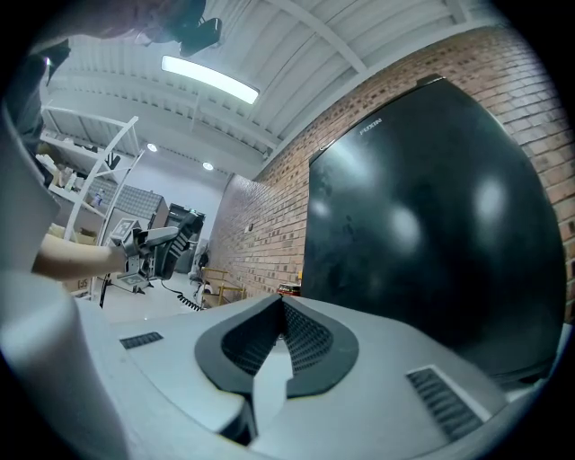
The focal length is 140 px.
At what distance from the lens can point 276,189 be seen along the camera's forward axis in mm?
1490

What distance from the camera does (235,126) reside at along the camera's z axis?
65.66 inches

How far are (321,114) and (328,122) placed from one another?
29.5 cm

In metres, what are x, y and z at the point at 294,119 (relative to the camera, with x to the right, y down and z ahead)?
(0.140, -1.608, 1.691)

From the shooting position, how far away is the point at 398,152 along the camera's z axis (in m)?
0.160

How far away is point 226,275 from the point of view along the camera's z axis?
208.8 cm

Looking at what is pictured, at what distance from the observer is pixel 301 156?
1244 mm

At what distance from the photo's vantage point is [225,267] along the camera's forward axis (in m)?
2.275

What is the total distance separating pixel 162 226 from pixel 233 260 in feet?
6.626

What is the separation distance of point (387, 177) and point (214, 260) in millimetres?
3933

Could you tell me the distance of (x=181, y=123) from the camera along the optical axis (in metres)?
1.528

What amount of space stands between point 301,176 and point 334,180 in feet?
3.058

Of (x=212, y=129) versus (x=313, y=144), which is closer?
(x=313, y=144)

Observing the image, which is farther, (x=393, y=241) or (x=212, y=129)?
(x=212, y=129)

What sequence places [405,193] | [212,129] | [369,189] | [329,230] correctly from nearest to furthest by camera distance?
1. [405,193]
2. [369,189]
3. [329,230]
4. [212,129]

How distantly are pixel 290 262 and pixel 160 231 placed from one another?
2.592ft

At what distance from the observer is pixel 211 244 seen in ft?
14.722

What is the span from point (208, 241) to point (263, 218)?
4.582 m

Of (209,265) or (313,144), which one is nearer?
(313,144)

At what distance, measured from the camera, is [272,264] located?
1.100m

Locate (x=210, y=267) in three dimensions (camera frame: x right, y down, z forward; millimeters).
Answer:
(-2197, 1152, 3656)

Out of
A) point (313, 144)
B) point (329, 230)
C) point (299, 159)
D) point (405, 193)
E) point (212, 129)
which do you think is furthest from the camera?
point (212, 129)

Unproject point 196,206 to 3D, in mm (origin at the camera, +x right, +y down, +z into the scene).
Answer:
(-3585, -906, 4902)
